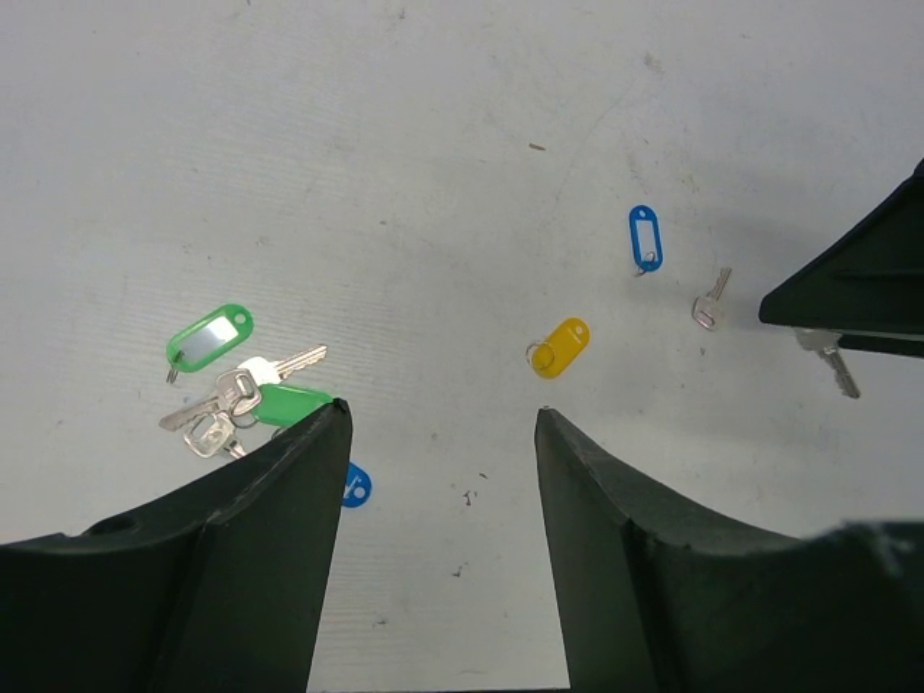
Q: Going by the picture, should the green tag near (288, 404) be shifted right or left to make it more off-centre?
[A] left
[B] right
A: A
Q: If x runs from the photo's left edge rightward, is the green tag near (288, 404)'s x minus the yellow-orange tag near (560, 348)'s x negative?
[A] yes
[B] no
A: A
